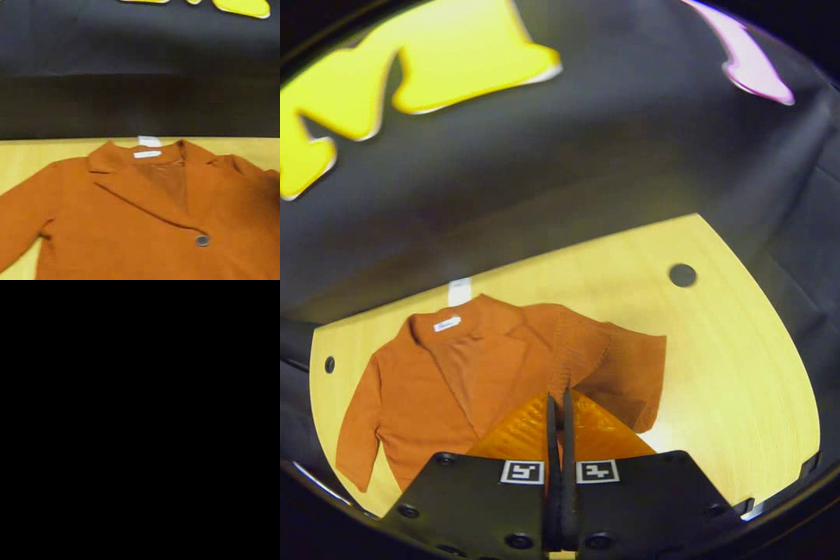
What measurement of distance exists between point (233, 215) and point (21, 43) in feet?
1.65

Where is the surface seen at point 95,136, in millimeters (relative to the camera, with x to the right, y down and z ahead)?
(-98, -8, 649)

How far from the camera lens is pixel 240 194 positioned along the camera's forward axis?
0.50m

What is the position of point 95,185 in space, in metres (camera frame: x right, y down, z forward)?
(-0.076, 0.089, 0.499)

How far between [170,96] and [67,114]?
0.22 metres

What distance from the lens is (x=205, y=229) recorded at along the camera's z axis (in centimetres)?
41.1

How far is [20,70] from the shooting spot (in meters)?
0.52

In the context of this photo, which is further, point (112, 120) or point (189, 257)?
point (112, 120)

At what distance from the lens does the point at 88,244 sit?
36.5cm

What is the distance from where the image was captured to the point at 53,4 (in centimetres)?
47.6

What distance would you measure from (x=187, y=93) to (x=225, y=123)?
0.14 metres

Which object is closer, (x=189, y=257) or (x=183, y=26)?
(x=189, y=257)

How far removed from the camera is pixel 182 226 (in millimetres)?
415

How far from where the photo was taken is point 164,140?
675mm

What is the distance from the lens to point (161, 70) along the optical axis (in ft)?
1.89

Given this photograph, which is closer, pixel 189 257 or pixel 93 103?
pixel 189 257

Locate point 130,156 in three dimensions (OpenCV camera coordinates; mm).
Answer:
(-19, 39, 596)

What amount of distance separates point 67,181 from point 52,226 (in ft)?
0.42

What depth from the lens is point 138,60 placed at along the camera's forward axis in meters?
0.56

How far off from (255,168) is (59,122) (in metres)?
0.43

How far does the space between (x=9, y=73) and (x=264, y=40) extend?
1.792 feet
